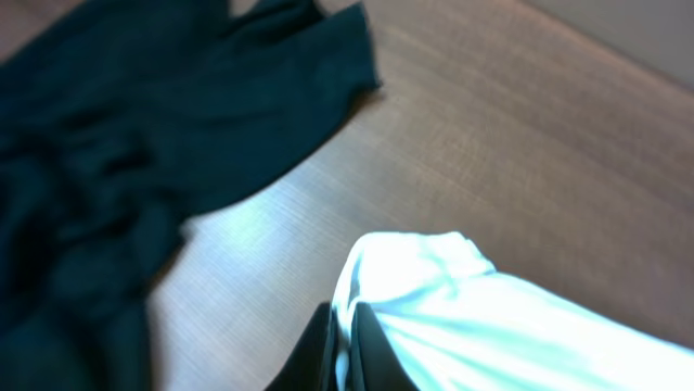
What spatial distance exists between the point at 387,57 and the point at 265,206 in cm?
16.2

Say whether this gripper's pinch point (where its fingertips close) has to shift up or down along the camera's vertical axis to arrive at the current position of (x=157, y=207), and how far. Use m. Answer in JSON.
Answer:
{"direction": "up", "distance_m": 0.026}

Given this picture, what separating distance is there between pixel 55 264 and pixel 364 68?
0.25 metres

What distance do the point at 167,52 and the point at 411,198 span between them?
0.760ft

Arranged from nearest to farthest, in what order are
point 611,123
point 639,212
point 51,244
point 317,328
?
point 317,328 < point 51,244 < point 639,212 < point 611,123

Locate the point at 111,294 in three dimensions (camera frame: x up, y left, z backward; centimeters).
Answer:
(-6.4, 15.3, -22.5)

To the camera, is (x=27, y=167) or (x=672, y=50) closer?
(x=27, y=167)

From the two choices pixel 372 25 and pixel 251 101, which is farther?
pixel 372 25

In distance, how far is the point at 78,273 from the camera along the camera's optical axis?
8.87 inches

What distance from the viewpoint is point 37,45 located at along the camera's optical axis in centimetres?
30.1

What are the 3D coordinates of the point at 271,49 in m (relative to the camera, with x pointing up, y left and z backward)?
(0.120, 0.062, -0.286)

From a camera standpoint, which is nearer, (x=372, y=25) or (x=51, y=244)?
(x=51, y=244)

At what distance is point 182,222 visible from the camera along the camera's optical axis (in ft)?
0.84

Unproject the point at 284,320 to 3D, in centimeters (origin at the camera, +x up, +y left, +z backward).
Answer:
(-8.3, 4.2, -23.4)

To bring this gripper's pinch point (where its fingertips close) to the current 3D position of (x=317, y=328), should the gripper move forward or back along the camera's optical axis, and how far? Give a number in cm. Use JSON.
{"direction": "back", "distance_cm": 1.8}

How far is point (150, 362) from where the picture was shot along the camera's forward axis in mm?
227

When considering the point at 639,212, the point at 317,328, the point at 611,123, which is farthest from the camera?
the point at 611,123

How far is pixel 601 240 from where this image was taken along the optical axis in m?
0.25

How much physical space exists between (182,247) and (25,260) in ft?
0.30

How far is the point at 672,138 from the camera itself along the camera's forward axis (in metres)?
0.27

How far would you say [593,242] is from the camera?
24.6cm

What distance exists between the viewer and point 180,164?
0.852ft

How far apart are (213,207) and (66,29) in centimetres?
21.8

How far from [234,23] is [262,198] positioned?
15.3 cm

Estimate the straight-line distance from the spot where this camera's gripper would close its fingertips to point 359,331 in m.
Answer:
0.02

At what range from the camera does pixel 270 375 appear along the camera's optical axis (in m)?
0.22

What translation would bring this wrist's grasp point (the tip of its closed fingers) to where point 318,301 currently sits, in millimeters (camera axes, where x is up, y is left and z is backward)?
(-37, 19, -143)
